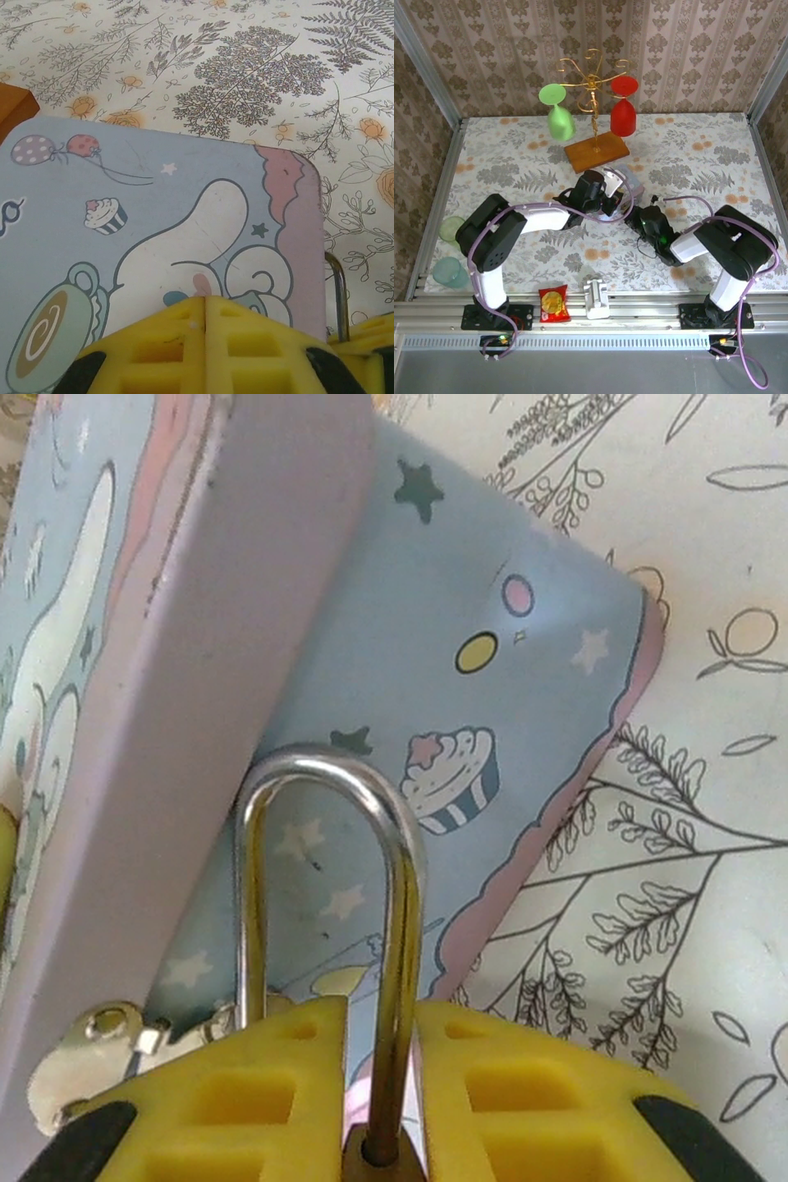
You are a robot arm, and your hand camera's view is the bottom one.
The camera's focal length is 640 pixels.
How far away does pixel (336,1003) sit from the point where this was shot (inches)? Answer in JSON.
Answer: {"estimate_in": 3.4}
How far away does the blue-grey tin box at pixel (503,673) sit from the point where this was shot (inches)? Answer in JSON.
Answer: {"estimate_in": 3.4}
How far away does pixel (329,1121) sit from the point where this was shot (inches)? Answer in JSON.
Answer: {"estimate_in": 2.4}
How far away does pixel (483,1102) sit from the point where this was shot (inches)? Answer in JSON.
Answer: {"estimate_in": 2.7}
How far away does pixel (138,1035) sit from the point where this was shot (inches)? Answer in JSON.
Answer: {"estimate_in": 3.1}
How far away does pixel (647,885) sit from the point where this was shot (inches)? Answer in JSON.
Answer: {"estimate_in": 3.7}
